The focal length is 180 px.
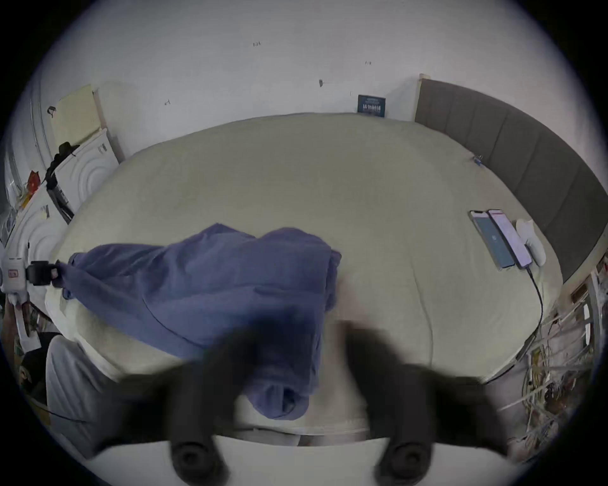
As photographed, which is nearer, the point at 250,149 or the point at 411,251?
the point at 411,251

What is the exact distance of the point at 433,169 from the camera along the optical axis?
36.9 cm

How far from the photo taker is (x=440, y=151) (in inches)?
17.36

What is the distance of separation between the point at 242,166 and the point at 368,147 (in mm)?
345

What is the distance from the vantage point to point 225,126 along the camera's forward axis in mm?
798

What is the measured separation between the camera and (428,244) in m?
0.235

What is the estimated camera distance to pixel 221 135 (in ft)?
2.098

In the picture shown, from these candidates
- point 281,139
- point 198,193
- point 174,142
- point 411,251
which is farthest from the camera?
point 174,142

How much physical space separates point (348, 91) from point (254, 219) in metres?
1.040

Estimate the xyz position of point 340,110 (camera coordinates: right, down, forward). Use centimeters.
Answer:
(21.9, -79.5, 87.1)

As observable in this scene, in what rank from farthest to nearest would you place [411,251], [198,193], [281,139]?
[281,139]
[198,193]
[411,251]

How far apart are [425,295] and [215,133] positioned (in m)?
0.982

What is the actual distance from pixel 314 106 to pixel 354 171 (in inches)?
32.27

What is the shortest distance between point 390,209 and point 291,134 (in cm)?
44.4

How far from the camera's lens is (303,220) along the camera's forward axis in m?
0.268

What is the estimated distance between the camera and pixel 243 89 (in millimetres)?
744

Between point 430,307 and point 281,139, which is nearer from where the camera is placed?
point 430,307

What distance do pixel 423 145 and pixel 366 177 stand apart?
1.231ft

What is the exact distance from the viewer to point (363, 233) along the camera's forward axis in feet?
0.828

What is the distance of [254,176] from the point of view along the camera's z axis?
1.159 feet

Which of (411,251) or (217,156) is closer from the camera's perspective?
(411,251)

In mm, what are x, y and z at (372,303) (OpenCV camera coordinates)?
(79, 70, 192)

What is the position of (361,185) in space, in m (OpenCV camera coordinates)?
(0.109, -0.110, 0.321)
